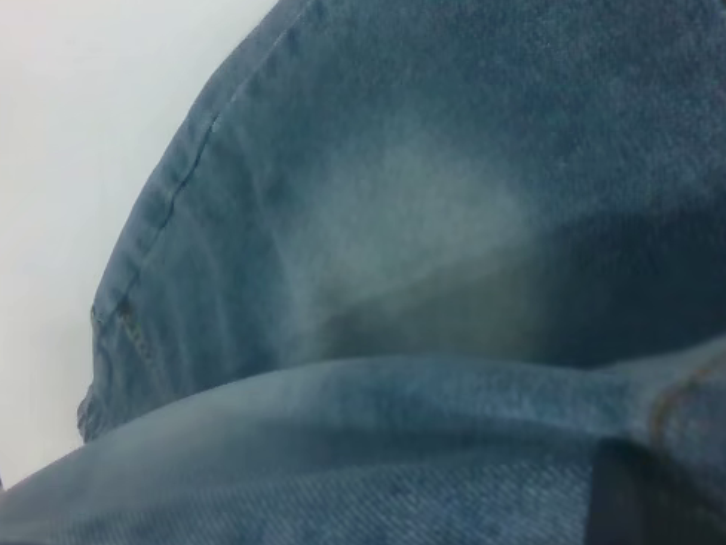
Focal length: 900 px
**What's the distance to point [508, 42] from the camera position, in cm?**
25.0 centimeters.

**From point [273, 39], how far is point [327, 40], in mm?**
28 millimeters.

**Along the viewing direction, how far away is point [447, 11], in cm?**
26.2 centimeters.

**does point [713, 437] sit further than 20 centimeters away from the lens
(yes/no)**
No.

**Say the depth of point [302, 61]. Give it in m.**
0.308 meters.

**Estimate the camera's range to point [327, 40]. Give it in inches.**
11.7 inches.

